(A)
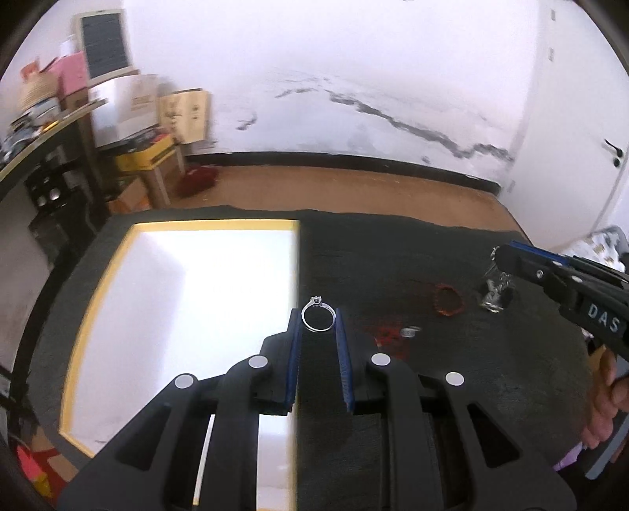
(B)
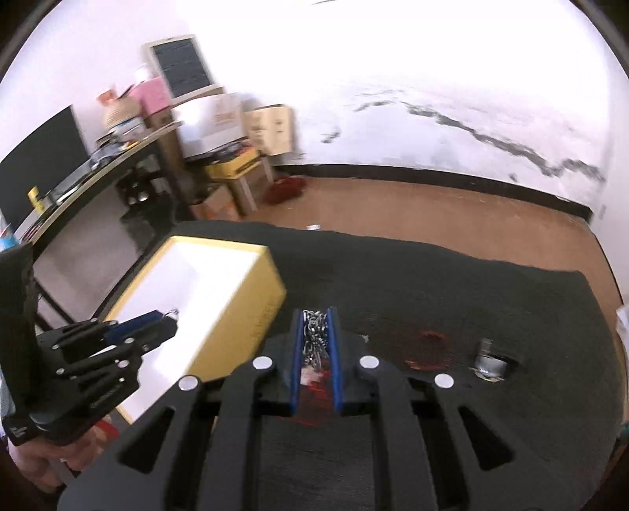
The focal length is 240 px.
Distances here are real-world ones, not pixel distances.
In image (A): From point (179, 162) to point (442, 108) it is 170 centimetres.
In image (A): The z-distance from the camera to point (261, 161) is 153 centimetres.
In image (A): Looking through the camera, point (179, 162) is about 124 centimetres away.
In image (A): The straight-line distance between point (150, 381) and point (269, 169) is 149 centimetres.
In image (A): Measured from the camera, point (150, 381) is 23 centimetres away.
